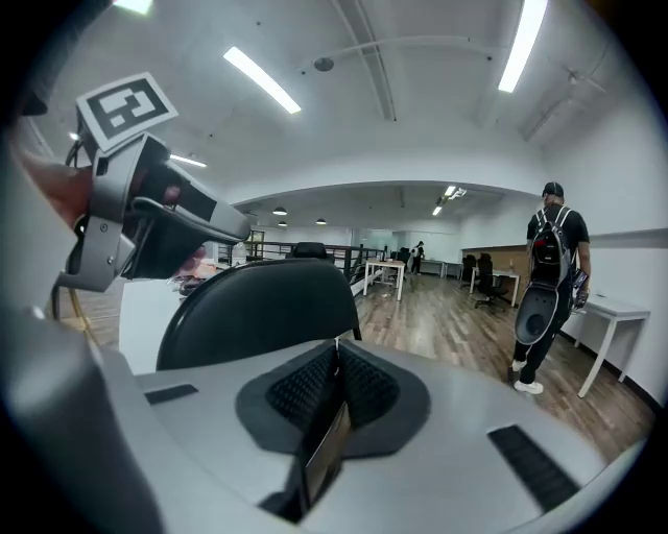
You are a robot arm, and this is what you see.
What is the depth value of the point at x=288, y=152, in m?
3.344 m.
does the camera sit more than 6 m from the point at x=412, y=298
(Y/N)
N.
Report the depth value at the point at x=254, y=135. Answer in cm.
316.8 cm.
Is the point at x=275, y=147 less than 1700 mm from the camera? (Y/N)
N.
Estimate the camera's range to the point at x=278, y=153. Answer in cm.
346.1 cm.
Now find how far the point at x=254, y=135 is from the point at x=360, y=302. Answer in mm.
4869 mm.
